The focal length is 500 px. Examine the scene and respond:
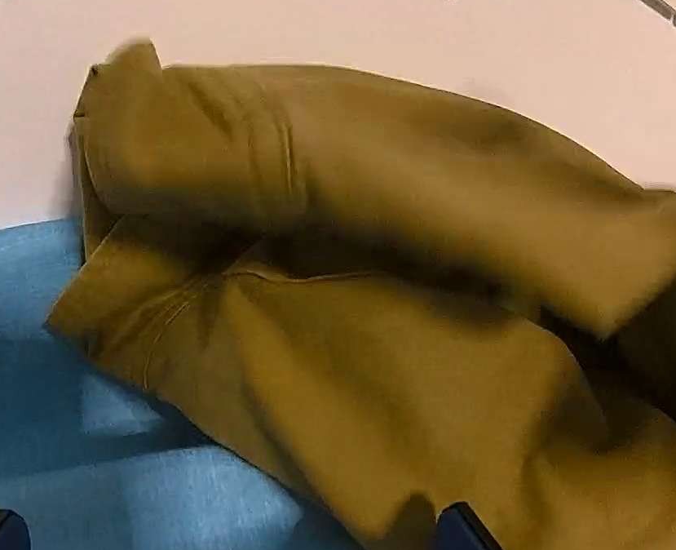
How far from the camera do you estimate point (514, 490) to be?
4.58 inches

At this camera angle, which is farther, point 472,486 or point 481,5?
point 481,5

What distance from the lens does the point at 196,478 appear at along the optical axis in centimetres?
14.0

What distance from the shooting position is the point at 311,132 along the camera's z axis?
0.406ft

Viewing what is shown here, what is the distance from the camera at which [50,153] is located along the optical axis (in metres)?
0.14

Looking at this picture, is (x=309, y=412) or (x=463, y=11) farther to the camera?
(x=463, y=11)

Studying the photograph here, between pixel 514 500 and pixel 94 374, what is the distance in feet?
0.49

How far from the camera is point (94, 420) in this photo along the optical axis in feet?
0.51

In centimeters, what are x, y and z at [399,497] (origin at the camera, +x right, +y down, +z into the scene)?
(1.7, 5.5, 11.6)

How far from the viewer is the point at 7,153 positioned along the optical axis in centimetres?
13.6

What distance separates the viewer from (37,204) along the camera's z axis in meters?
0.15

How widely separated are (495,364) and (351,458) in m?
0.04

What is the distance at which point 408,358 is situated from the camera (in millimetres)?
124

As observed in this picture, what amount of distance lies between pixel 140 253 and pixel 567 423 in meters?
0.14

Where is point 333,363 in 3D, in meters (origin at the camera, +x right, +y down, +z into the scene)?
(-0.001, 0.023, 0.130)

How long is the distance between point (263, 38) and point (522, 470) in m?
0.15

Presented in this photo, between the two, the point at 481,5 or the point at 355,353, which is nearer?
the point at 355,353

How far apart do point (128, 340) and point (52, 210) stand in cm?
5.6

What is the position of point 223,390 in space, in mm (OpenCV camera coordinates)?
(-33, 34, 139)

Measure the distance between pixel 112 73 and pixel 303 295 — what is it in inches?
3.60

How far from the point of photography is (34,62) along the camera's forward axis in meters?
0.12
